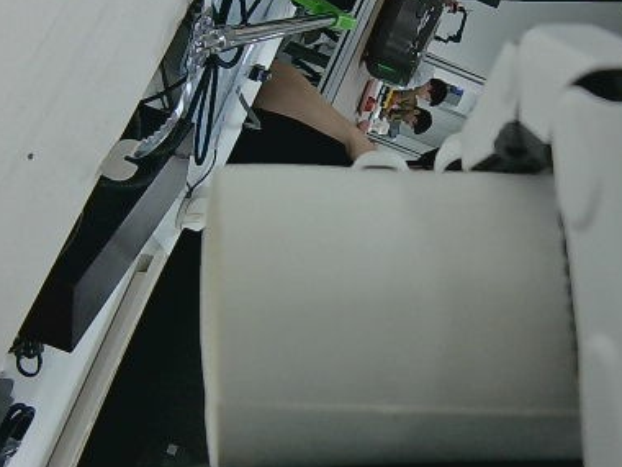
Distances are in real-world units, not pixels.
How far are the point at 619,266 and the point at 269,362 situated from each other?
1.85 inches

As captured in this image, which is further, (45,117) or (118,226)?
(118,226)

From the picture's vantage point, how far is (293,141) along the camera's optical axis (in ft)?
5.019

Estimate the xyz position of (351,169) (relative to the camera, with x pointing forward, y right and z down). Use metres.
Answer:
(0.120, 0.006, -0.010)

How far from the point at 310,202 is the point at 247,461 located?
0.037m

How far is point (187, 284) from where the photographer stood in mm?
678

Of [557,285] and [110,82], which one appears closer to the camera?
[557,285]

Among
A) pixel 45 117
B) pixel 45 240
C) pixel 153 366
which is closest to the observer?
pixel 45 117

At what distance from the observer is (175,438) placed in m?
0.648

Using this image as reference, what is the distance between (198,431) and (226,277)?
22.43 inches

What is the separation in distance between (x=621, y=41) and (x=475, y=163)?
1.52 inches

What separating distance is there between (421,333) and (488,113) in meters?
0.041

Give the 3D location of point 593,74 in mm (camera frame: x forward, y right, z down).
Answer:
(91, 35, -20)

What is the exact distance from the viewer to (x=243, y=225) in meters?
0.111

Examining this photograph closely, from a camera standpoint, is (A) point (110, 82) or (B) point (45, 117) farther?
(A) point (110, 82)

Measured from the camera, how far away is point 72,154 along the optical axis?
0.456 meters

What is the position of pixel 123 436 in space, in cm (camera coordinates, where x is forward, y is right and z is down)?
(65.5, -15.5, 16.9)

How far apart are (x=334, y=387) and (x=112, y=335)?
2.954 ft

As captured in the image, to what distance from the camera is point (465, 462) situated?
0.342 feet

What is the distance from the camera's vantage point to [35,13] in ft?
1.169

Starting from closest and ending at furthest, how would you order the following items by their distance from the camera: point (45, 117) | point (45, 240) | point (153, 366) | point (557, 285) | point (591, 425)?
1. point (591, 425)
2. point (557, 285)
3. point (45, 117)
4. point (45, 240)
5. point (153, 366)

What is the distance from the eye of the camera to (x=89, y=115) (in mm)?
454

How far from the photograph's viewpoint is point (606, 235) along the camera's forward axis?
0.082 m
